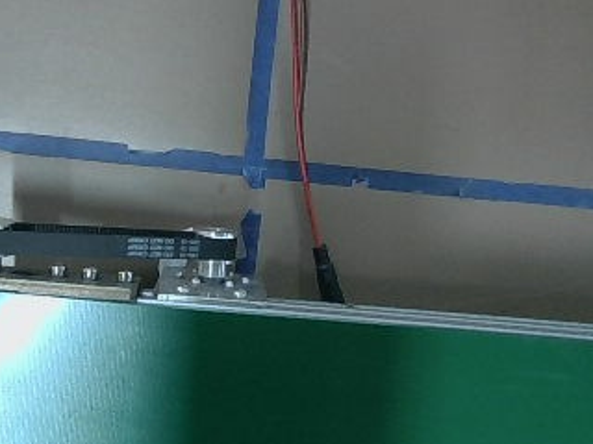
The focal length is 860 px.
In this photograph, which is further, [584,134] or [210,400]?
[584,134]

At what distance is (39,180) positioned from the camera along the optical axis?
0.413 meters

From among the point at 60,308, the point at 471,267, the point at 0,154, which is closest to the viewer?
the point at 60,308

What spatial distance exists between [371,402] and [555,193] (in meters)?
0.150

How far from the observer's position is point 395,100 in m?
0.423

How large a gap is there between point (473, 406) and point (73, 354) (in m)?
0.169

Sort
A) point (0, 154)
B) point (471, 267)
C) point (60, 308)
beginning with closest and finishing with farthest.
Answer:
point (60, 308)
point (0, 154)
point (471, 267)

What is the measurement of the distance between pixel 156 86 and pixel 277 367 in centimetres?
15.0

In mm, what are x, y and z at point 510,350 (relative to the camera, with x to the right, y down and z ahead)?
(89, 54, 365)

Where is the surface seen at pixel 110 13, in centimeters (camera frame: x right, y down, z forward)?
(-8.9, -9.9, 40.5)

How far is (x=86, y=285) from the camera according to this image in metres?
0.350

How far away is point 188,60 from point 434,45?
4.67 inches

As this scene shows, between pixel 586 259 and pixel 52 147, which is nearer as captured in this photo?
pixel 52 147

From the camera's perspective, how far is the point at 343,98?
0.421 meters

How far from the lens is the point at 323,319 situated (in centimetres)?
35.8

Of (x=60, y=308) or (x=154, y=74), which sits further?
(x=154, y=74)

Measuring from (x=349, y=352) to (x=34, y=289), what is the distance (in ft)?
0.437

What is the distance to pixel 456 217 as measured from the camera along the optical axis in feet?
1.423

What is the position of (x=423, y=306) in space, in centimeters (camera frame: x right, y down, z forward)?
(6.3, 4.3, 43.8)

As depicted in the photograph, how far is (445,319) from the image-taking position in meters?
0.370

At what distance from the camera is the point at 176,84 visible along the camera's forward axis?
1.354 ft

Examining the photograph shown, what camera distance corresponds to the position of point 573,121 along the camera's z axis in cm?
43.2

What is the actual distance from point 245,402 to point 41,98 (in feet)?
0.578
